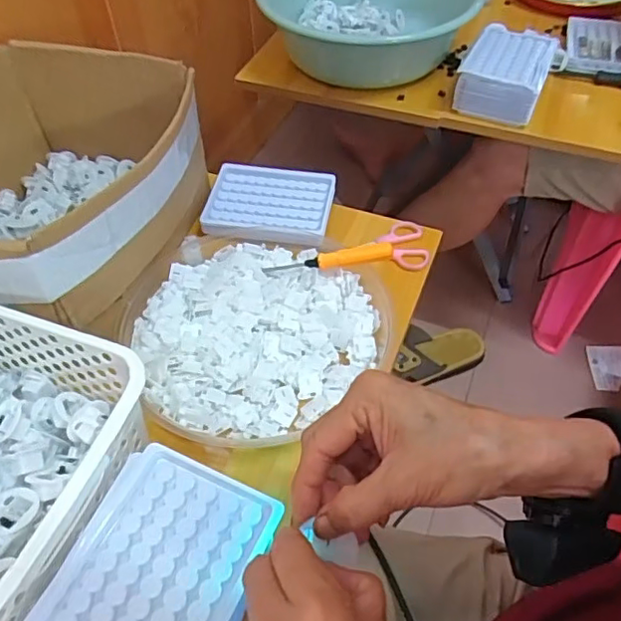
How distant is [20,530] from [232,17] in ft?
3.330

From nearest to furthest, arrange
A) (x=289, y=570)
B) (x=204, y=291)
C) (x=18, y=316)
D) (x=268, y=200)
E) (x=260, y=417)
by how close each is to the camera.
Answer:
(x=289, y=570) < (x=18, y=316) < (x=260, y=417) < (x=204, y=291) < (x=268, y=200)

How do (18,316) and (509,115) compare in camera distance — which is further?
(509,115)

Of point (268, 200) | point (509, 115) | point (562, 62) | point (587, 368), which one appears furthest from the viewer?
point (587, 368)

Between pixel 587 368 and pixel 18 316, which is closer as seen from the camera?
pixel 18 316

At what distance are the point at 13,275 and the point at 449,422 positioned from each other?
322 millimetres

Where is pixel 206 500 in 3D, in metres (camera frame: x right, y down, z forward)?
(-0.063, 0.115, 0.351)

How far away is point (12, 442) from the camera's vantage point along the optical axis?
405 mm

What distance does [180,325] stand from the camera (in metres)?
0.511

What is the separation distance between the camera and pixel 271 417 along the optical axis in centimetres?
46.8

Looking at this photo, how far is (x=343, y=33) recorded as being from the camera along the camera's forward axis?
85.8 centimetres

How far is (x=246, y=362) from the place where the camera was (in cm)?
49.6

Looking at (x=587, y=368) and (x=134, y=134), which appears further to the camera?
(x=587, y=368)

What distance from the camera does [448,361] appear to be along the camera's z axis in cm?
104.8

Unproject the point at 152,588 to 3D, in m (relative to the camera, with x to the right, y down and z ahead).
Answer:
(-0.087, 0.154, 0.320)

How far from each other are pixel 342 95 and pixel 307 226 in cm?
27.2

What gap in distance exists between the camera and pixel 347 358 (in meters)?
0.504

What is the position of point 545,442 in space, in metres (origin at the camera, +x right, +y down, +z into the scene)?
(0.112, 0.062, 0.273)

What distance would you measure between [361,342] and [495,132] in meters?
0.408

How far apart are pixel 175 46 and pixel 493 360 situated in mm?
857

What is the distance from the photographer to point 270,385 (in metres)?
0.483

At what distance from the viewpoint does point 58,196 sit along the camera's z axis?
622 mm

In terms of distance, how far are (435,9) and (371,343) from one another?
65.3 centimetres
